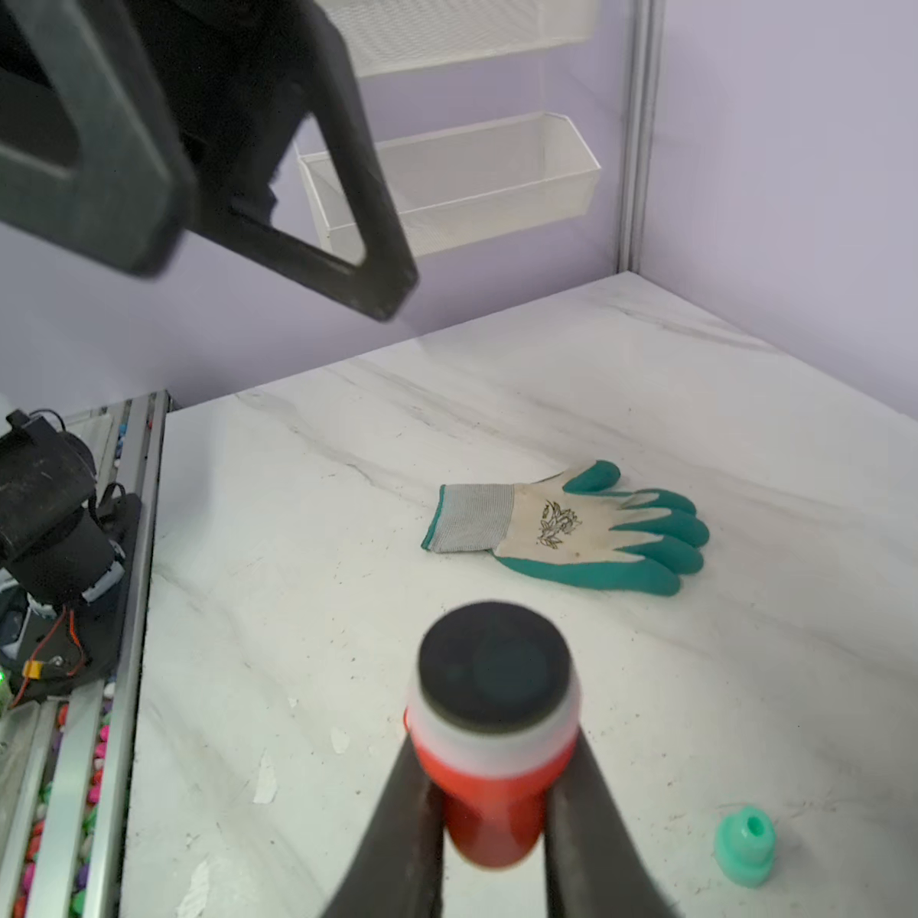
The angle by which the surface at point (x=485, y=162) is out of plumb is 9 deg.
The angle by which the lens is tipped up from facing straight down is 51 deg.
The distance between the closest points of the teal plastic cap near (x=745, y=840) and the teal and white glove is 14.1 centimetres.
